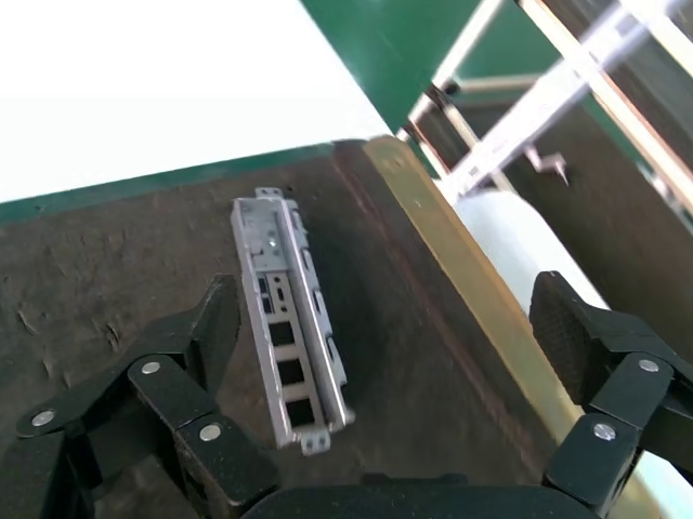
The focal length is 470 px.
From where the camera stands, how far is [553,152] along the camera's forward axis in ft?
4.125

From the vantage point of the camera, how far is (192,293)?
24.7 cm

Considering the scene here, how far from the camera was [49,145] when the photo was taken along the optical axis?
1.320 feet

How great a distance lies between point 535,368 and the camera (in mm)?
301

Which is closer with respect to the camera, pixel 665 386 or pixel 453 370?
pixel 665 386

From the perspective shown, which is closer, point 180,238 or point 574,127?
point 180,238

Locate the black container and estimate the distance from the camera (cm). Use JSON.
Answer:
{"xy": [61, 281], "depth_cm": 22.4}

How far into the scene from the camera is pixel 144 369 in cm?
10.6

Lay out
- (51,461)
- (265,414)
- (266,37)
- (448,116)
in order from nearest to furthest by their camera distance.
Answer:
(51,461) → (265,414) → (266,37) → (448,116)

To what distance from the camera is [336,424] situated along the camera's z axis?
0.222m

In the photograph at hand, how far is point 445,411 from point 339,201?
149mm

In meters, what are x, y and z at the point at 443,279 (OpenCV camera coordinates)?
(0.064, 0.013, 0.310)

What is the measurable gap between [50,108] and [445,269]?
368mm

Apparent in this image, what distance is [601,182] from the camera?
4.270 feet

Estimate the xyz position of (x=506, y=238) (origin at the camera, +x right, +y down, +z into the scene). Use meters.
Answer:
(0.146, -0.019, 0.427)

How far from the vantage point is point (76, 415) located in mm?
94

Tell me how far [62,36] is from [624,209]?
4.415 feet

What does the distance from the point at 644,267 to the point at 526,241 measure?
0.990 m
